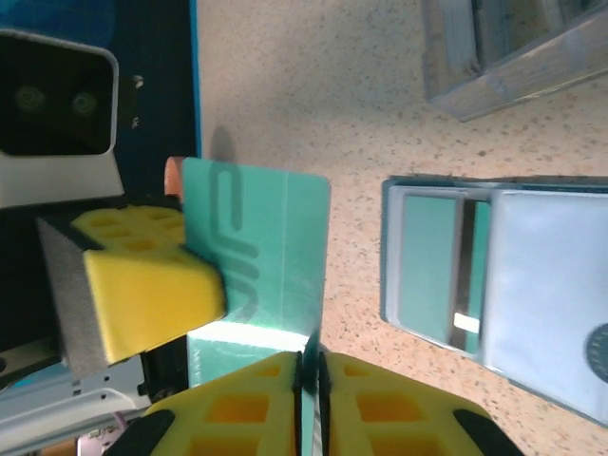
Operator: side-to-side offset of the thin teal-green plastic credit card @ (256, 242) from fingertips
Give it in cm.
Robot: 1.4 centimeters to the left
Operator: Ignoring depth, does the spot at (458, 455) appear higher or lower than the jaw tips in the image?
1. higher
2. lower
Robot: 2
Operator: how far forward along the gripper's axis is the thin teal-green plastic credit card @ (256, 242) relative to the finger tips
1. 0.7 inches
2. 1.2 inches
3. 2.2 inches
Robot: 1
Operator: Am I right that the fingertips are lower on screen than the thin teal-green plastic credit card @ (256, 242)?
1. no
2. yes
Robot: 2
